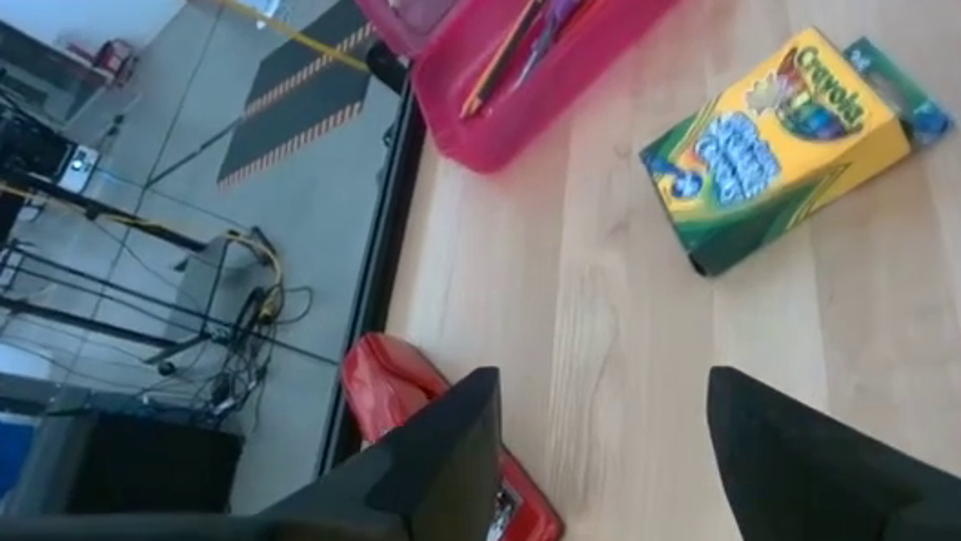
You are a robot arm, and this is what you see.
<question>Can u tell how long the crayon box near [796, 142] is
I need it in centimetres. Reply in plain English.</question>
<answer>Measured end to end, the crayon box near [796, 142] is approximately 11.4 centimetres.</answer>
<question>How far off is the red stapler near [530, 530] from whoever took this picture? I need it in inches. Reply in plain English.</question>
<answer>The depth of the red stapler near [530, 530] is 10.7 inches.</answer>
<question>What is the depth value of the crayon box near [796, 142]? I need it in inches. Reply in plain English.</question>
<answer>In camera coordinates, the crayon box near [796, 142] has a depth of 9.6 inches.</answer>
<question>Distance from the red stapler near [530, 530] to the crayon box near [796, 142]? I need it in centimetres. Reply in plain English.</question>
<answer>Measured in 3D, the distance from the crayon box near [796, 142] to the red stapler near [530, 530] is 20.7 centimetres.</answer>
